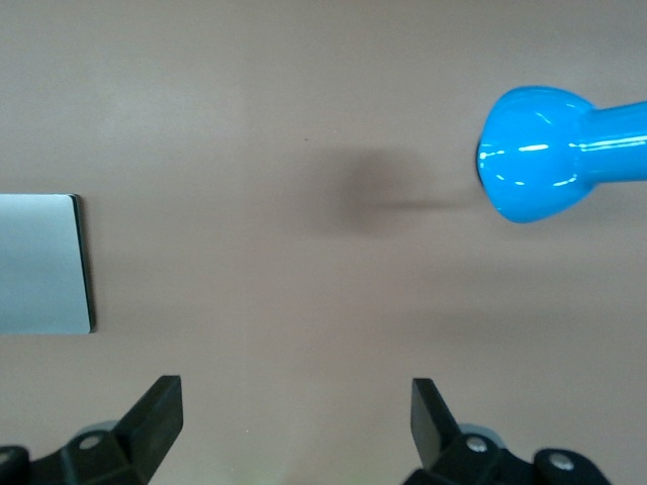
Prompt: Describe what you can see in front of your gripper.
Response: A plain, light beige surface fills most of the view, with a glossy blue object with a rounded end reaching in from the right. A flat, silvery item with a dark edge is partly visible on the left. Two black gripper fingers show at the bottom.

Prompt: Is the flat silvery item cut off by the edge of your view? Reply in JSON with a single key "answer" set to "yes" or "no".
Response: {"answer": "yes"}

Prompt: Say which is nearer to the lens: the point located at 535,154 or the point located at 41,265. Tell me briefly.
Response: The point located at 535,154, by the look of it.

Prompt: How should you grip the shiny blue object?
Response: Gently, around its narrower neck.

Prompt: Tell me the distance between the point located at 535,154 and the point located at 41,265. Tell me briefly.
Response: approx 64.6 cm

